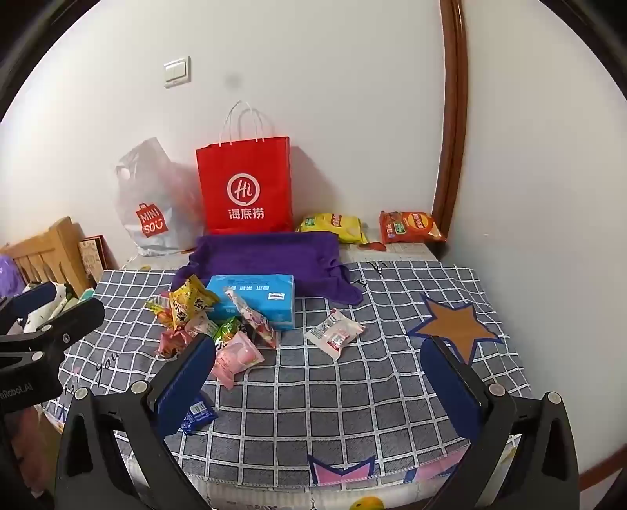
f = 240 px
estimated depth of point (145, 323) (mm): 372
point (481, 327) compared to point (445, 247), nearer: point (481, 327)
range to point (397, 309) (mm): 426
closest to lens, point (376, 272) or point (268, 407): point (268, 407)
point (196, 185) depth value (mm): 632
